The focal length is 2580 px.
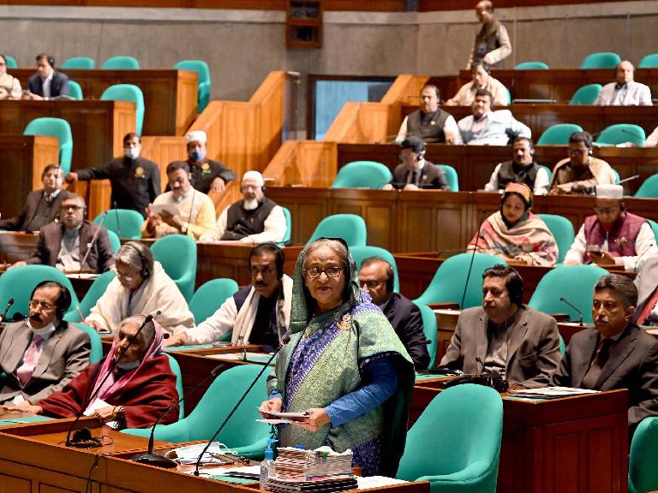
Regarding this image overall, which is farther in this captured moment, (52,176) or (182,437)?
(52,176)

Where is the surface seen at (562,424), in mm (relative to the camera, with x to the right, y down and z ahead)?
(632, 484, 6989)

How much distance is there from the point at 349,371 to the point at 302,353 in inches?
6.3

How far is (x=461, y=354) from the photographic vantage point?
27.5 ft

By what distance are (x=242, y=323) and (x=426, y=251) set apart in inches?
194

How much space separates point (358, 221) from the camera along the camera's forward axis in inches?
514

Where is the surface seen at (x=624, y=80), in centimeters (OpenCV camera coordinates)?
(195, -109, 1701)

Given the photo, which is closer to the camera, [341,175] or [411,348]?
[411,348]

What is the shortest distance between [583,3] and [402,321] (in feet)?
43.7

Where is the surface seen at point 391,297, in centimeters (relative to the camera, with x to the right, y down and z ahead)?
(22, 18, 896)

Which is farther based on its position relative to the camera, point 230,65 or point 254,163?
point 230,65

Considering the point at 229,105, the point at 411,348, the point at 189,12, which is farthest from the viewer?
the point at 189,12

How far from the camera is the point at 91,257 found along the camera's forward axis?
12.7 meters

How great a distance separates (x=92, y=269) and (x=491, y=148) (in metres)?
3.86

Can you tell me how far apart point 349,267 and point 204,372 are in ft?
10.2

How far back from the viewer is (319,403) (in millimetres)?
5544

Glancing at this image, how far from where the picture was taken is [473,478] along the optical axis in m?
5.79

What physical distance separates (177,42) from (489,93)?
20.8 feet

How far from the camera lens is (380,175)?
1542 centimetres

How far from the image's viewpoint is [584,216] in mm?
13266

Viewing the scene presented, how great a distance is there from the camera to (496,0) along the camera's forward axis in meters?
22.7

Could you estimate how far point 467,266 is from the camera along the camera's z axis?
10.7 m

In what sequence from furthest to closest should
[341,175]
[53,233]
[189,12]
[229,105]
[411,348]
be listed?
[189,12]
[229,105]
[341,175]
[53,233]
[411,348]
